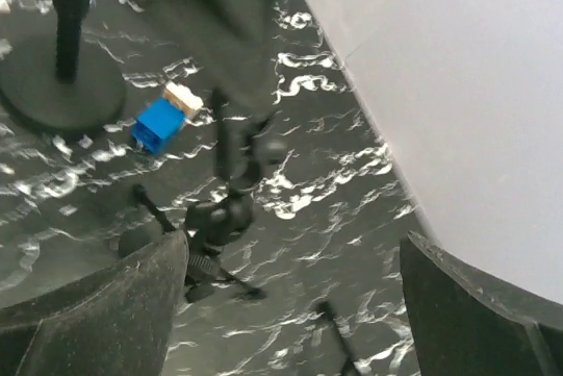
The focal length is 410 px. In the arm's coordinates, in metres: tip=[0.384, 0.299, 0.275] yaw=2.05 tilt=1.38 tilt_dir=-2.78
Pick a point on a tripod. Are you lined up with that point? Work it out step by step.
Tripod: at (231, 220)
Going straight down, the gripper lands at: (145, 332)
Gap right in the image ≈ -0.004 m
Gap up in the image ≈ 0.028 m
Image right, in the arm's axes = (cos(yaw), sin(yaw)) = (cos(2.05), sin(2.05)) = (-0.461, 0.887)
Image up, in the arm's axes = (-sin(yaw), cos(yaw)) = (-0.887, -0.461)
Move = gap right × image right + gap up × image up = -0.004 × (-0.461, 0.887) + 0.028 × (-0.887, -0.461) = (-0.023, -0.016) m
New position = tip + move = (0.384, 0.299) + (-0.023, -0.016) = (0.361, 0.283) m
Distance to move = √((-0.023)² + (-0.016)²) = 0.028 m
Lined up (within 0.02 m)? 0.028 ≥ 0.02, so no
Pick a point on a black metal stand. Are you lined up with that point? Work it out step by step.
Black metal stand: at (60, 84)
Going straight down, the gripper lands at: (145, 332)
Gap right in the image ≈ -0.114 m
Gap up in the image ≈ 0.205 m
Image right, in the arm's axes = (cos(yaw), sin(yaw)) = (cos(2.05), sin(2.05)) = (-0.461, 0.887)
Image up, in the arm's axes = (-sin(yaw), cos(yaw)) = (-0.887, -0.461)
Move = gap right × image right + gap up × image up = -0.114 × (-0.461, 0.887) + 0.205 × (-0.887, -0.461) = (-0.129, -0.196) m
New position = tip + move = (0.384, 0.299) + (-0.129, -0.196) = (0.255, 0.103) m
Distance to move = √((-0.129)² + (-0.196)²) = 0.235 m
Lined up (within 0.02 m)? 0.235 ≥ 0.02, so no
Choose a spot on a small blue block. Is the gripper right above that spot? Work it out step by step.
Small blue block: at (160, 121)
Going straight down, the gripper lands at: (145, 332)
Gap right in the image ≈ -0.024 m (as if seen from straight overhead; perspective puts the point's pixel right of the landing spot)
Gap up in the image ≈ 0.187 m
Image right, in the arm's axes = (cos(yaw), sin(yaw)) = (cos(2.05), sin(2.05)) = (-0.461, 0.887)
Image up, in the arm's axes = (-sin(yaw), cos(yaw)) = (-0.887, -0.461)
Move = gap right × image right + gap up × image up = -0.024 × (-0.461, 0.887) + 0.187 × (-0.887, -0.461) = (-0.155, -0.107) m
New position = tip + move = (0.384, 0.299) + (-0.155, -0.107) = (0.229, 0.192) m
Distance to move = √((-0.155)² + (-0.107)²) = 0.188 m
Lined up (within 0.02 m)? 0.188 ≥ 0.02, so no
